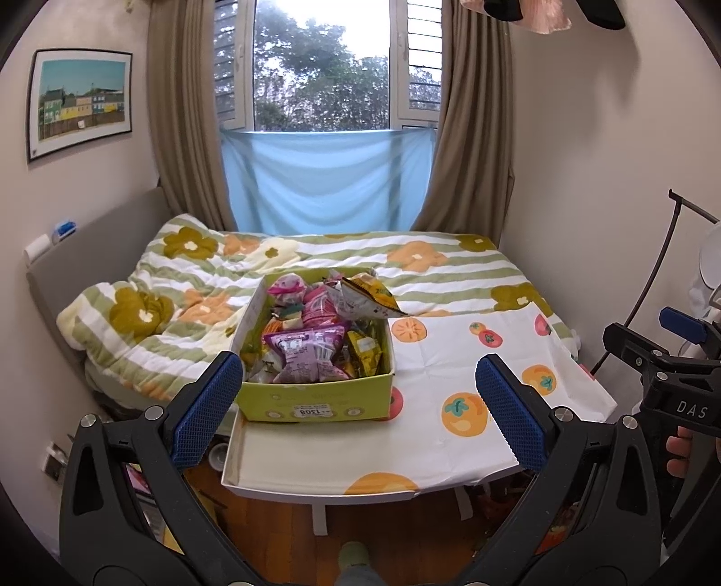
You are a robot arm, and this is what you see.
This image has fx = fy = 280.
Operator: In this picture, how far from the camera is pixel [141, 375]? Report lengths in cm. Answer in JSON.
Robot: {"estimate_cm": 65.7}
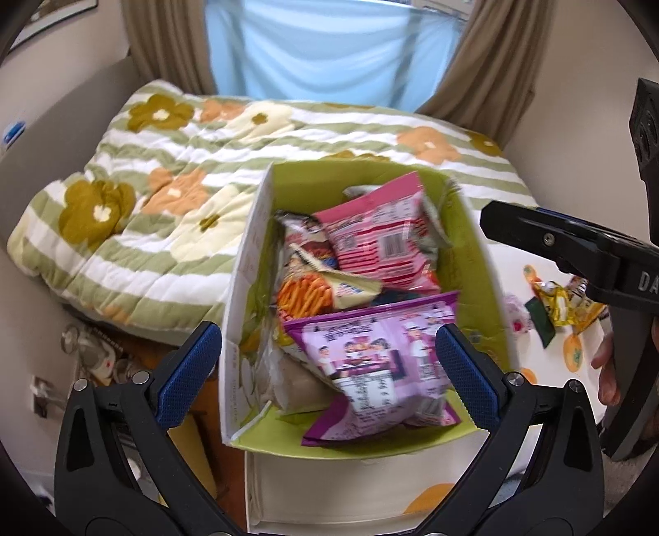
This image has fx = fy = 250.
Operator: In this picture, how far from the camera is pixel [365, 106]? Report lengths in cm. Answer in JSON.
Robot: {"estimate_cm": 102.8}
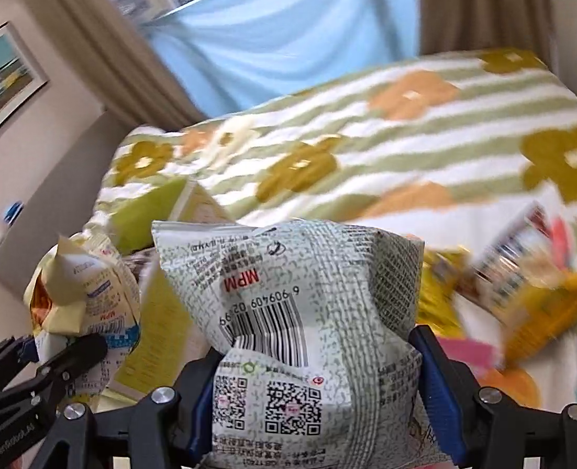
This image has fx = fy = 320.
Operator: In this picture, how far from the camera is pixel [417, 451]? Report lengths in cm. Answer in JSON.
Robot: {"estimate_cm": 8.5}
